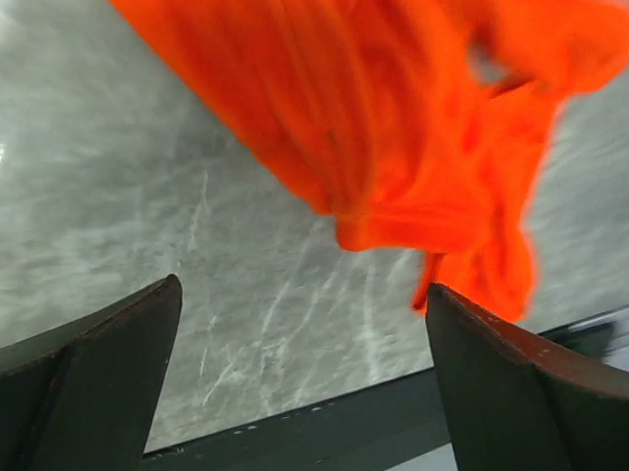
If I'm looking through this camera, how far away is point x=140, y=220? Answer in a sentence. It's about 0.224 m away.
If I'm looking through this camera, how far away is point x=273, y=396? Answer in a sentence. It's about 0.322 m away.
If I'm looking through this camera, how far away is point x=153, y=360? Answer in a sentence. It's about 0.126 m away.
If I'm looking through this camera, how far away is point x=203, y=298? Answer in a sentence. It's about 0.260 m away.
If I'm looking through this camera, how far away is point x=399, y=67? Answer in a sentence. It's about 0.200 m away.
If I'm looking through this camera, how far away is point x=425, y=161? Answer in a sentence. It's about 0.241 m away.
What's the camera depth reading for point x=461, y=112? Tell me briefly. 0.233 m.
